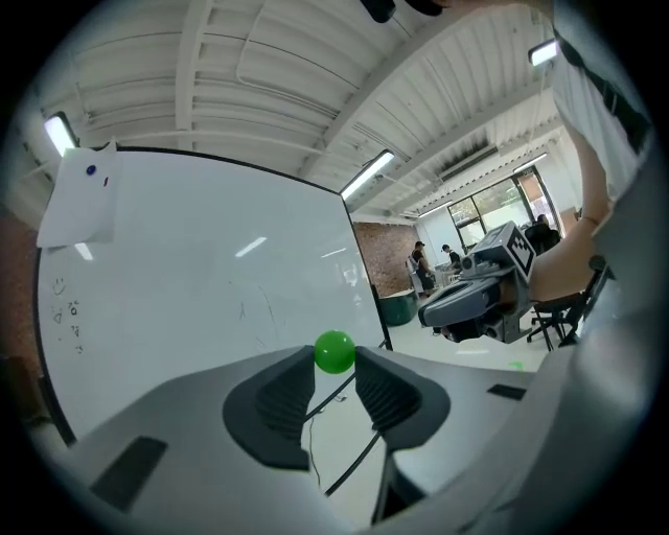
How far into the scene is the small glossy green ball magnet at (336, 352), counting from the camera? 10.7 centimetres
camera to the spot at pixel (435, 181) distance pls 367.6 centimetres
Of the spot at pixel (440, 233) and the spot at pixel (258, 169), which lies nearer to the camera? the spot at pixel (258, 169)
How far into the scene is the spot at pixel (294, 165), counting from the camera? 215.1 centimetres
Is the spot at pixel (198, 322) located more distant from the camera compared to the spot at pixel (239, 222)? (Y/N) N
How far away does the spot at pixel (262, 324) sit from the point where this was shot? 39.6 centimetres
